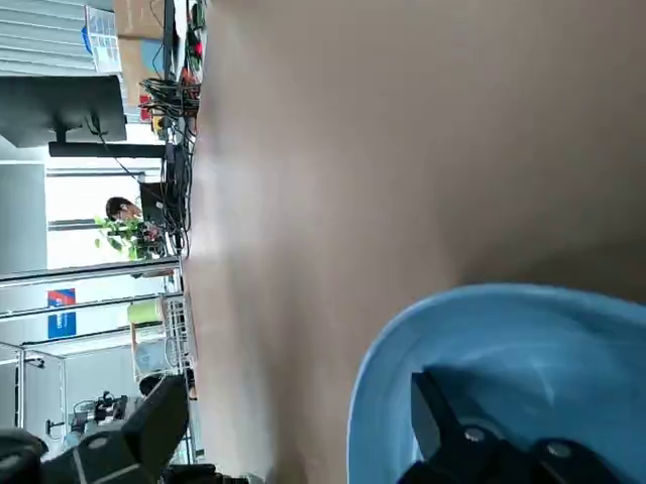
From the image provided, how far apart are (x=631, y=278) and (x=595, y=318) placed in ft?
0.039

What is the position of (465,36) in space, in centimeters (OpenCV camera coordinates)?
(4.6, -6.8, 12.6)

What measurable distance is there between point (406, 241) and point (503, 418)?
7.4 cm

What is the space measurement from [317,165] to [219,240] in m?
0.409

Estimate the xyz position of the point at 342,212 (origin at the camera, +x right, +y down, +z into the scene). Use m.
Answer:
(0.010, -0.018, 0.218)

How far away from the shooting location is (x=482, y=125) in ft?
0.405

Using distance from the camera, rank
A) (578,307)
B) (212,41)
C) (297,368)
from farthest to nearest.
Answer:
(212,41), (297,368), (578,307)

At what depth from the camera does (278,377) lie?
371 millimetres

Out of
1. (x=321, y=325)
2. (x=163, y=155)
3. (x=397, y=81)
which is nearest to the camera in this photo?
(x=397, y=81)

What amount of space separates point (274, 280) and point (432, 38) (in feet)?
0.840

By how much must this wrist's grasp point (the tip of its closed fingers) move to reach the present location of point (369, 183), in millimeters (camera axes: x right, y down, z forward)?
(31, -84, 33)

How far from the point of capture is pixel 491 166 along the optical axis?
12.2cm

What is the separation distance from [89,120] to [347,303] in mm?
1081

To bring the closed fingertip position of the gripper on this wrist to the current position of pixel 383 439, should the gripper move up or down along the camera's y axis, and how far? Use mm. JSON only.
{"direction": "down", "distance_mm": 23}

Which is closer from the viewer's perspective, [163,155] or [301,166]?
[301,166]

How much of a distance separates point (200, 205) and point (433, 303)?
2.471 feet

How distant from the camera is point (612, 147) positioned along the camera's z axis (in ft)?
0.294

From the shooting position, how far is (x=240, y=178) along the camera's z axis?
44.3cm

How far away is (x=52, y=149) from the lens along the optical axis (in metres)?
1.025

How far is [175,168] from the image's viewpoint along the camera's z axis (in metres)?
1.072

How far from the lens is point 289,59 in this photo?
27.4 cm

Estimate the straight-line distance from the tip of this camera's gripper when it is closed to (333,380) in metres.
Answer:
0.100

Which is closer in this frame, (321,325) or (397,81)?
(397,81)

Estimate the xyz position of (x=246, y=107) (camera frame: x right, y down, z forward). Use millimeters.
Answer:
(-78, -137, 392)

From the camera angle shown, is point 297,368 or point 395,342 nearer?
point 395,342

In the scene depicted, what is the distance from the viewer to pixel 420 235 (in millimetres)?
157

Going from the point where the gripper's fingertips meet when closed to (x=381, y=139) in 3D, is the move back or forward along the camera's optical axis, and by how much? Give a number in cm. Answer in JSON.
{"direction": "forward", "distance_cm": 2.1}
